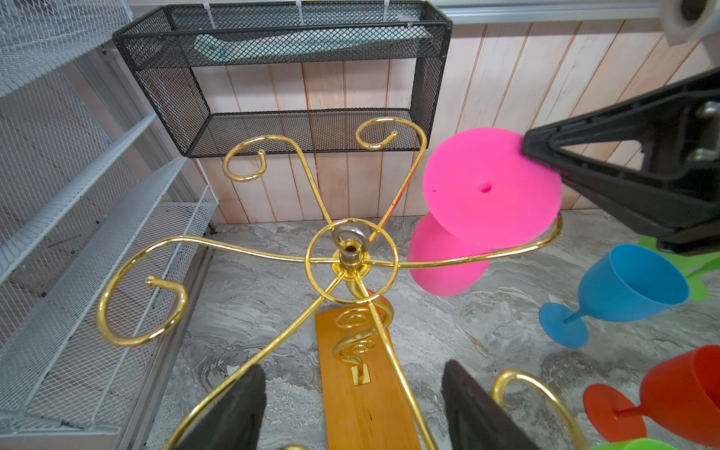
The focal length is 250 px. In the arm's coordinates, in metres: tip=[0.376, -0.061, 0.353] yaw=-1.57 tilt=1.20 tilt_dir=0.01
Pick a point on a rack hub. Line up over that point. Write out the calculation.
Rack hub: at (351, 257)
Going straight down, the gripper lands at: (358, 448)
Offset right in the picture ≈ 0.000 m
Offset up in the picture ≈ 0.062 m
Picture right, in the arm's axes = (cos(yaw), sin(yaw)) = (cos(-1.57), sin(-1.57)) = (0.001, -1.000)
Picture up, in the arm's axes = (-sin(yaw), cos(yaw)) = (1.000, 0.001)
Move = offset right × picture right + offset up × picture up = 0.000 × (0.001, -1.000) + 0.062 × (1.000, 0.001) = (0.062, 0.000) m
Goal = tip + move = (0.376, -0.061) + (0.062, 0.000) = (0.438, -0.061) m
Length of the move = √(0.062² + 0.000²) = 0.062 m
Lined up before the move (within 0.02 m)? 0.062 ≥ 0.02, so no
